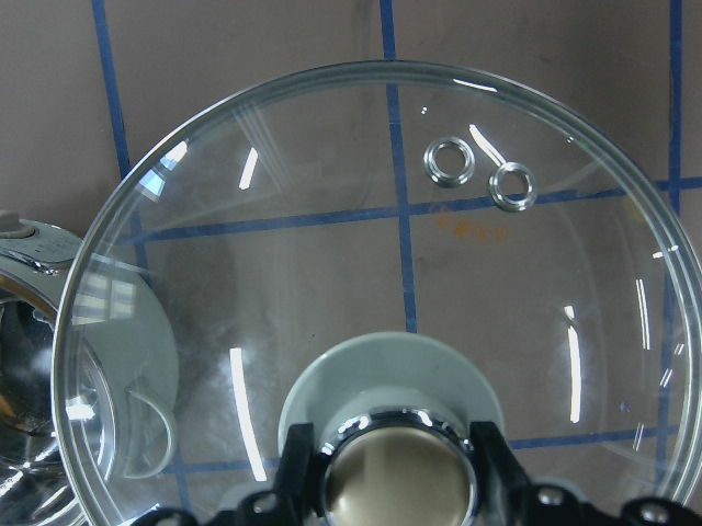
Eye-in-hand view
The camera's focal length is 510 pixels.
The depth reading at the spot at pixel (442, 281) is 0.463 m.
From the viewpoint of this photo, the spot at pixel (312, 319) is 0.420 m away.
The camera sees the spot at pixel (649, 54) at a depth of 0.420 m.
